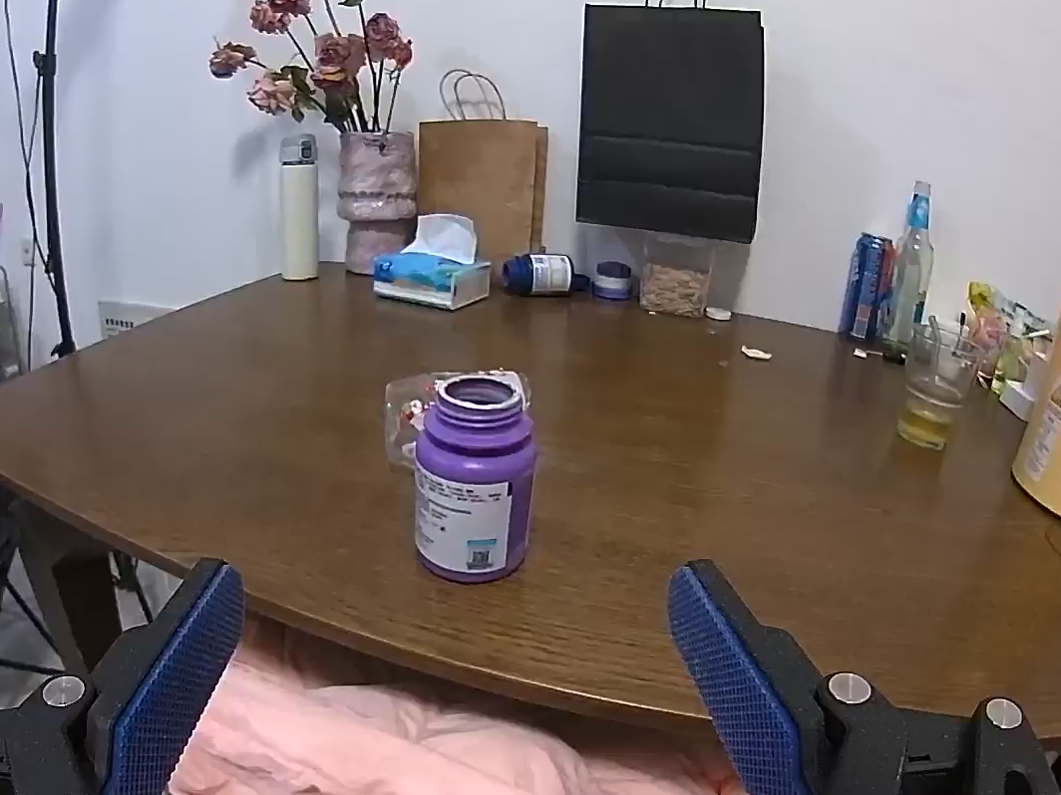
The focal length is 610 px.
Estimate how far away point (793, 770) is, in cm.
5.8
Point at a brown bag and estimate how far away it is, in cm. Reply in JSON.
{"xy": [479, 165], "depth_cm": 93.1}
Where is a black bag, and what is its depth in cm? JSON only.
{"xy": [673, 84], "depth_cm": 71.6}
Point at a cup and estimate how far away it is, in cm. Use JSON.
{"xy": [939, 363], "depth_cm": 44.9}
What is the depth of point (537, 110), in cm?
91.6
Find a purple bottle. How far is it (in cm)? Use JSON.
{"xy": [474, 448], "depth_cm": 29.5}
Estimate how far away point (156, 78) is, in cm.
115.6
